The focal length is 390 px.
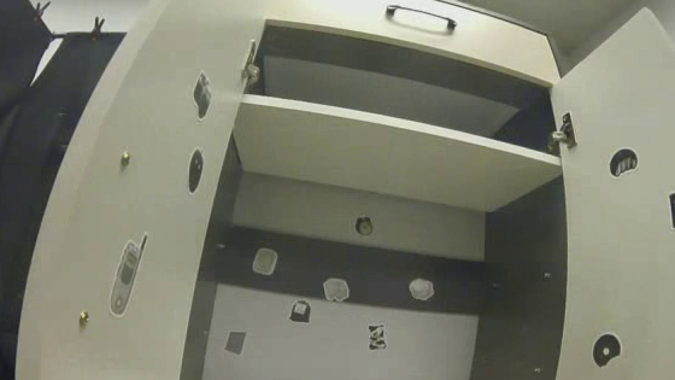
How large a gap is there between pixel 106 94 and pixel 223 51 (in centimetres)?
20.2

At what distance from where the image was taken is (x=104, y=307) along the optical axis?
164 mm

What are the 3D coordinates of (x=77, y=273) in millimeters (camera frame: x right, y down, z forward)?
(-114, 40, 139)

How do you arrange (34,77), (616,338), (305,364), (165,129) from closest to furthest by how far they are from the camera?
(165,129)
(616,338)
(305,364)
(34,77)

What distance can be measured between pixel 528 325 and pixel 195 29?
56.9 cm

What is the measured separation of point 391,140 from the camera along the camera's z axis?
0.508m

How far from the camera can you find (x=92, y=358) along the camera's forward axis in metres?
0.147

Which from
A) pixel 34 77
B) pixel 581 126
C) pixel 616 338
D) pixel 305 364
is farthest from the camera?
pixel 34 77

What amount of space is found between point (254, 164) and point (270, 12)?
0.927ft

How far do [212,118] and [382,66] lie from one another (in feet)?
1.102

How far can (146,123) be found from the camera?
0.200 metres

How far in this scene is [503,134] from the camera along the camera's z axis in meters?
0.677

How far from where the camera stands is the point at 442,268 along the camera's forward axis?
65.2 centimetres

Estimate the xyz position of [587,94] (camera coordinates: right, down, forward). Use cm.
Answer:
(35.0, -15.7, 44.2)

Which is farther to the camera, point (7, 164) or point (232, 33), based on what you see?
point (7, 164)

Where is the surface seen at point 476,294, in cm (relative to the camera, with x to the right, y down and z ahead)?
(25.6, 21.1, 64.5)

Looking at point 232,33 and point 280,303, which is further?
point 280,303

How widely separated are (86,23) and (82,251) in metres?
1.226

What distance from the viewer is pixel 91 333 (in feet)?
0.487

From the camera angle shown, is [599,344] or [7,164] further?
[7,164]

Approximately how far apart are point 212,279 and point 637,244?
566 mm

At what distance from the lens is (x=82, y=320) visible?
0.463ft

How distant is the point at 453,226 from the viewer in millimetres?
687
